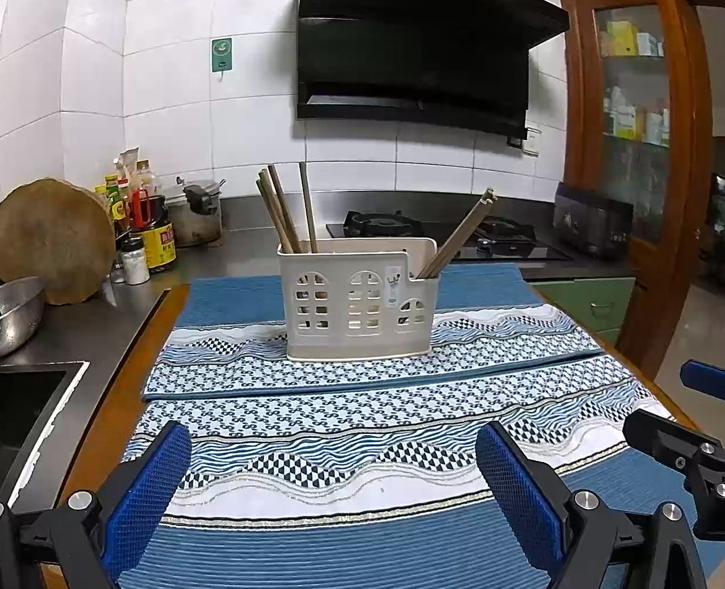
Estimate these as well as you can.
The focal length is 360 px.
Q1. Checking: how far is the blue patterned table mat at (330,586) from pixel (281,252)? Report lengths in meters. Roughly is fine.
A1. Approximately 0.35 m.

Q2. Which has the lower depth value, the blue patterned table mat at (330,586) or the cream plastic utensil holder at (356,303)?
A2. The blue patterned table mat.

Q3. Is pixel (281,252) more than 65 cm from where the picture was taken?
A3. No.

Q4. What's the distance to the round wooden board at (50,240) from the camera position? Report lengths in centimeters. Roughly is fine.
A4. Approximately 55 cm.

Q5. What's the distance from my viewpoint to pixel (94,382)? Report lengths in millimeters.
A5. Approximately 395 mm.

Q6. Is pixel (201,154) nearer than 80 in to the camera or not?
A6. Yes.

